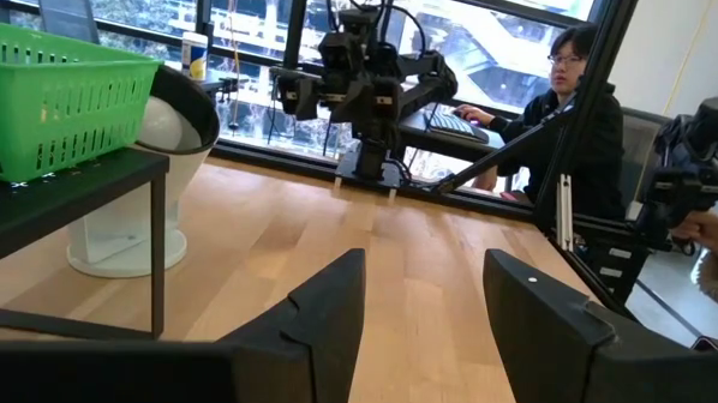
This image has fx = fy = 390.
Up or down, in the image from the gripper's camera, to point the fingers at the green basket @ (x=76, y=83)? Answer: up
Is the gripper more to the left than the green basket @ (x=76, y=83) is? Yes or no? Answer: no
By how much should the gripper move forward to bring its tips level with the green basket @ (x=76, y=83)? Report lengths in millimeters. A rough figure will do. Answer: about 99 millimetres
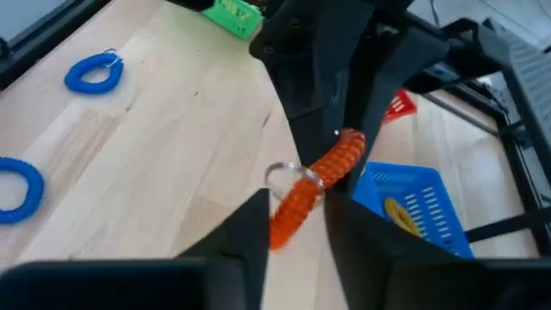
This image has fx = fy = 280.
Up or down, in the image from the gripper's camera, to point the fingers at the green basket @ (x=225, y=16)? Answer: up
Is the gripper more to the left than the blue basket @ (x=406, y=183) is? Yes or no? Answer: yes
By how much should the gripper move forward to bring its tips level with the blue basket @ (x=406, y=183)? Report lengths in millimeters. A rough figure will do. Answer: about 218 millimetres
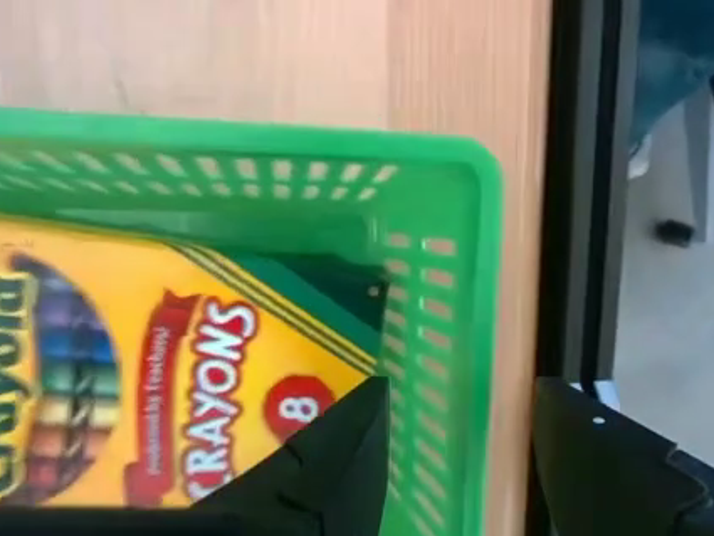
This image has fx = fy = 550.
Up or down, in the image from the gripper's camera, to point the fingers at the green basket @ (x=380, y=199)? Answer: up
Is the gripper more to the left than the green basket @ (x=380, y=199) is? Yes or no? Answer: no
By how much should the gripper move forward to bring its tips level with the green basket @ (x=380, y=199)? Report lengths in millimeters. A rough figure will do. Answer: about 40 millimetres
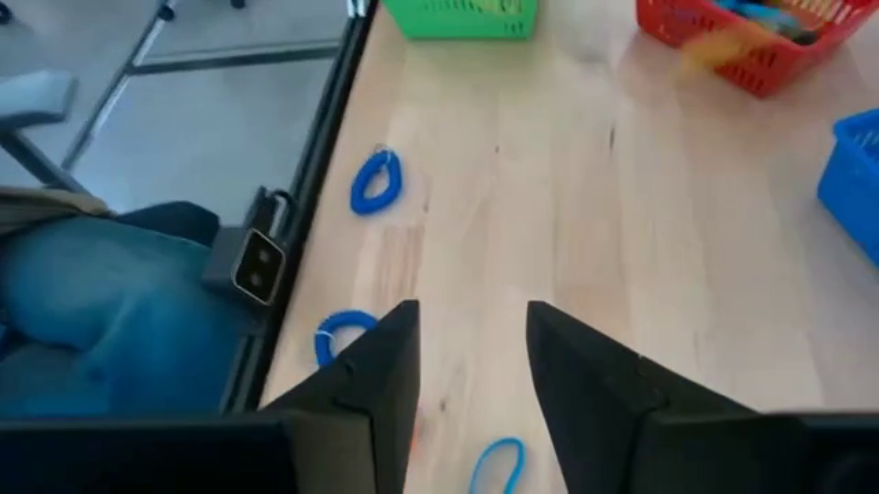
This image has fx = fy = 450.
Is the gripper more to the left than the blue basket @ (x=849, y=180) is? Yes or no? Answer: yes
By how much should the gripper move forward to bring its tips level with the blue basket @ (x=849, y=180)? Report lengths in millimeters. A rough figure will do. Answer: about 153 millimetres
